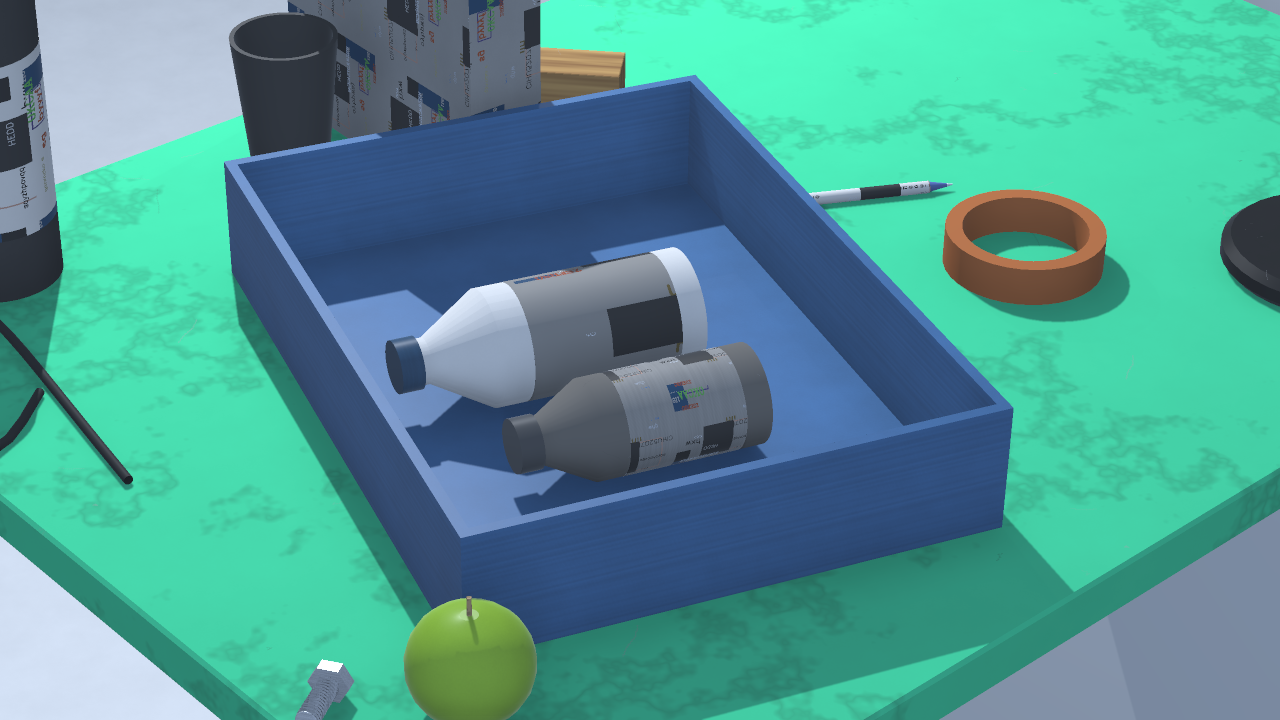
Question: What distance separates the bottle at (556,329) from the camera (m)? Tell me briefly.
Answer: About 1.58 m.

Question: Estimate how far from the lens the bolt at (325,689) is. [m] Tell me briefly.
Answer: Estimated at 1.39 m.

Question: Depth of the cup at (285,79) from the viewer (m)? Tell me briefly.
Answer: 1.77 m from the camera.

